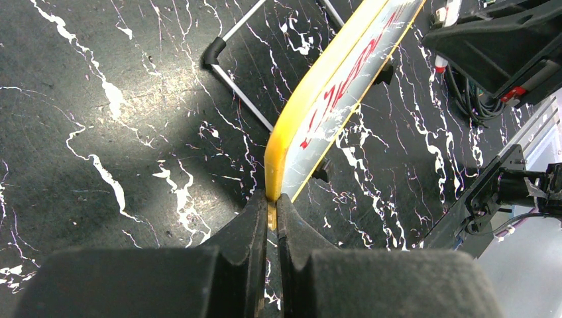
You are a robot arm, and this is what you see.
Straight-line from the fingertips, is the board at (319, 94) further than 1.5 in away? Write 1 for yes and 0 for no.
1
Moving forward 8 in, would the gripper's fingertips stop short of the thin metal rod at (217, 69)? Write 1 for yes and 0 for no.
0
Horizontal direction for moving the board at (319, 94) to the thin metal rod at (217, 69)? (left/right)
left
